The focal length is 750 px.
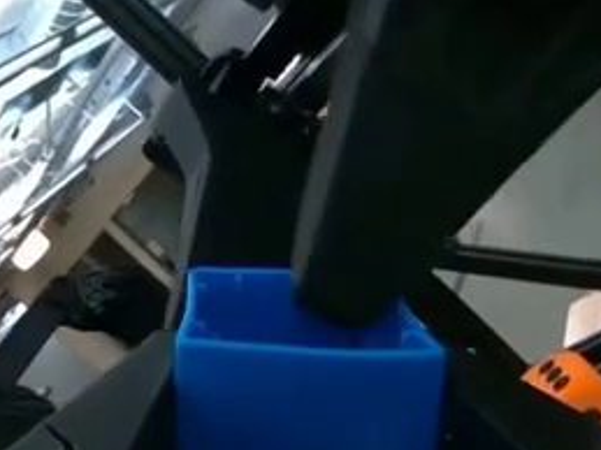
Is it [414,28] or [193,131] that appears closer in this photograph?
[414,28]

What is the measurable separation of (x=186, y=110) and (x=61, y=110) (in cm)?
405.4

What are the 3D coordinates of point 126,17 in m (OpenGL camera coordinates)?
(-0.164, 0.194, -0.689)

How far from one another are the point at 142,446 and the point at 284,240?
4.13 inches

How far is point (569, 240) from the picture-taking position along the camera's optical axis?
3.191 metres

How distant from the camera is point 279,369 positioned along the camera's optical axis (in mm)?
86

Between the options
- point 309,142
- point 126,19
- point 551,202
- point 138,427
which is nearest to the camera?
point 138,427

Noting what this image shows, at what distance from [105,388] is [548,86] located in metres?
0.077

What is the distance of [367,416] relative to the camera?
0.286ft

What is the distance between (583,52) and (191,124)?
94 millimetres

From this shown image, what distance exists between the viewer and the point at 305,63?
7.37 inches

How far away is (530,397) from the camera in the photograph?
84 mm

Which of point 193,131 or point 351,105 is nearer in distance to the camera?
point 351,105

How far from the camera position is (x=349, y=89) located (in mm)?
108

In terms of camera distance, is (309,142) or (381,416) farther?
(309,142)

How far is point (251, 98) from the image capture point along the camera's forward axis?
0.190 meters

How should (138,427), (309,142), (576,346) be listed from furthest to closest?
(576,346), (309,142), (138,427)

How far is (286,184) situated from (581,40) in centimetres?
8.1

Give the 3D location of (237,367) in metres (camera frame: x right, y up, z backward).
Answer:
(-0.007, -0.016, -0.086)

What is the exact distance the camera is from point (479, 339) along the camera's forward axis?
74.4 centimetres

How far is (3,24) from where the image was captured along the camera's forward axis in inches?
128.16

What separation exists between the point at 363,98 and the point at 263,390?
0.043 meters

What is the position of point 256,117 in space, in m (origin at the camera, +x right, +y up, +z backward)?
(-0.012, 0.027, -0.186)
